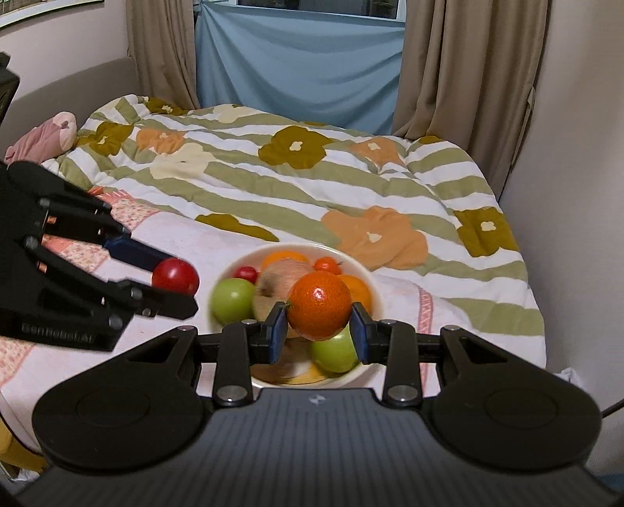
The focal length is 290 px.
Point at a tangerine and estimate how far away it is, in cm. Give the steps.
Position in the image: (319, 300)
Edges: (315, 341), (323, 271)
Size in pixels = √((323 - 315)² + (341 - 271)²) = 70 px
Actual size ≈ 3.5 cm
Depth = focal length · actual size / size in pixels = 290 · 3.5 / 70 = 14.5 cm
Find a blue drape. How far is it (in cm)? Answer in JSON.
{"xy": [300, 66], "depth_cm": 131.4}
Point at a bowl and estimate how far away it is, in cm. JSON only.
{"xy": [312, 250], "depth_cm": 37.1}
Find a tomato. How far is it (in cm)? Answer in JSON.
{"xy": [174, 275], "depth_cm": 16.4}
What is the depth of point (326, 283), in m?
0.139
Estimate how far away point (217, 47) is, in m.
1.310
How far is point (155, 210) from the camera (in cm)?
46.4
